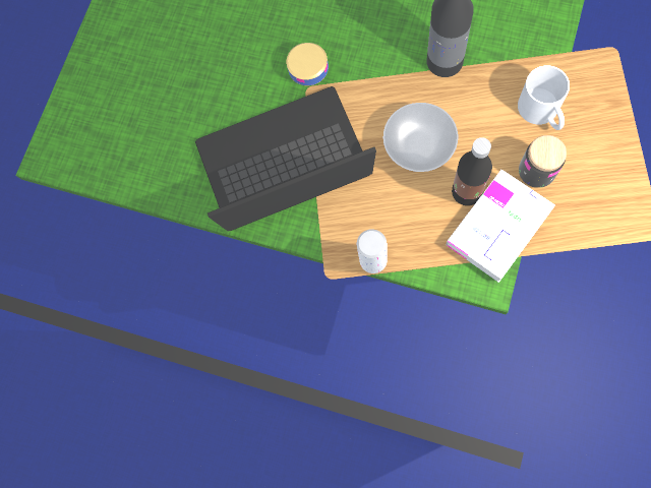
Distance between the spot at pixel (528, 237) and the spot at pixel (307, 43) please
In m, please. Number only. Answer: 0.6
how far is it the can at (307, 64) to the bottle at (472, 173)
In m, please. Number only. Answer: 0.4
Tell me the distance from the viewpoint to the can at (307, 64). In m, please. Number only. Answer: 1.4
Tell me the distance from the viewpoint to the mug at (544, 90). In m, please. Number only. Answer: 1.4
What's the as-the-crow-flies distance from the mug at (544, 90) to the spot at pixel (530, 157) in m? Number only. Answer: 0.2
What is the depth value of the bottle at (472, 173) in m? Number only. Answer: 1.2
